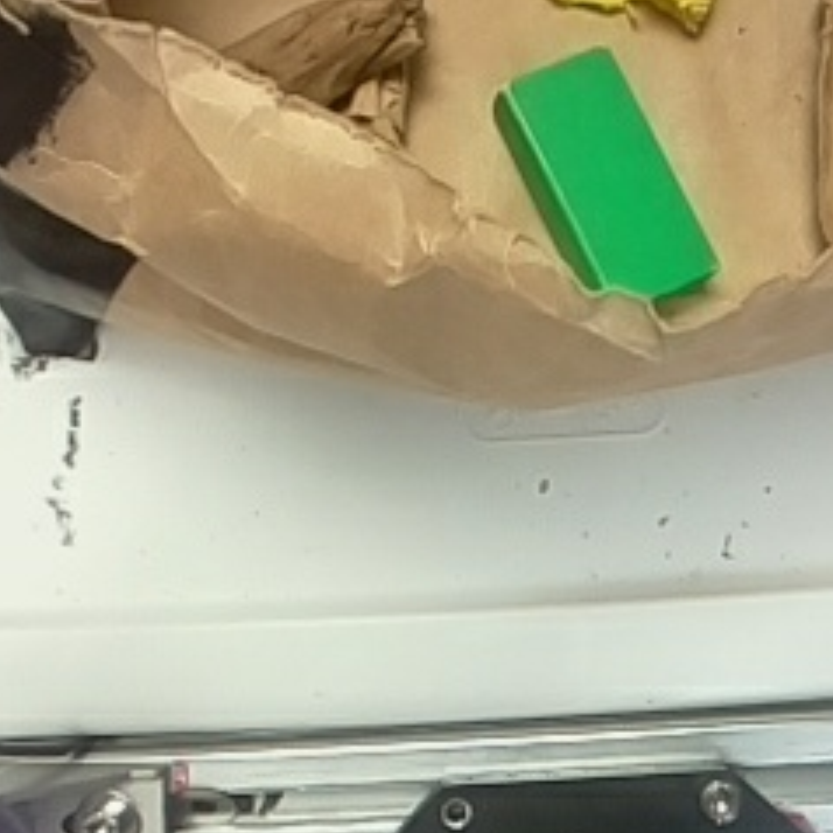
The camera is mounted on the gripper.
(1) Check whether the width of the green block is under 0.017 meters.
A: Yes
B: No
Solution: B
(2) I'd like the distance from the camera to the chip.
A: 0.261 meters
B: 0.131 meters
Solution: A
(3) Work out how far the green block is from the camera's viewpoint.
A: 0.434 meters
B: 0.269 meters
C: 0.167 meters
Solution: B
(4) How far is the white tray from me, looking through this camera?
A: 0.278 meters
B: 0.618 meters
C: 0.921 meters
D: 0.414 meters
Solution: A
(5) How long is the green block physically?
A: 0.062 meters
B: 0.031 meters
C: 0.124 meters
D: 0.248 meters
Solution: A
